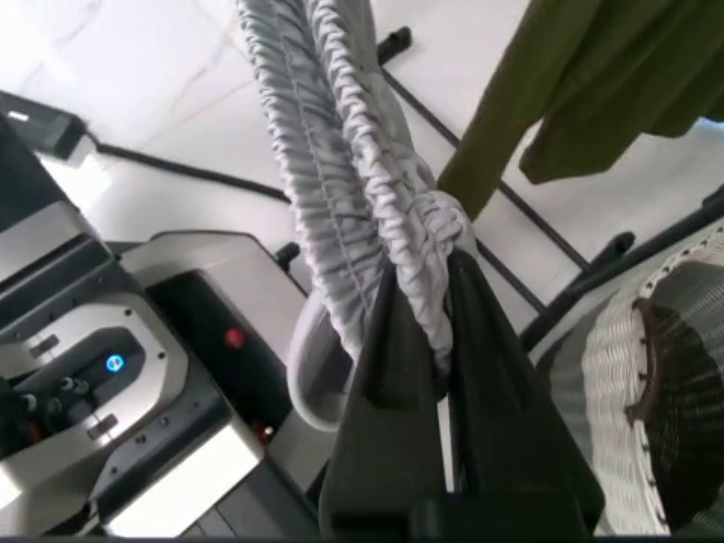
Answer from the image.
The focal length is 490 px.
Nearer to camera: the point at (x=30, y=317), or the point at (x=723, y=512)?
point at (x=30, y=317)
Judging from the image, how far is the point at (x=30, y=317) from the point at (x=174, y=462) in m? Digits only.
0.211
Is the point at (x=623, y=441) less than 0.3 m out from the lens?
Nope
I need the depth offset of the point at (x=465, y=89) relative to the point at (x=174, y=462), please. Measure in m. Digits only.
0.727
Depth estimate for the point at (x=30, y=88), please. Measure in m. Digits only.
1.166
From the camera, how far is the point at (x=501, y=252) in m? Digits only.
1.058
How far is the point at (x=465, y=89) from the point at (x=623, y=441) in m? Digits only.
0.910
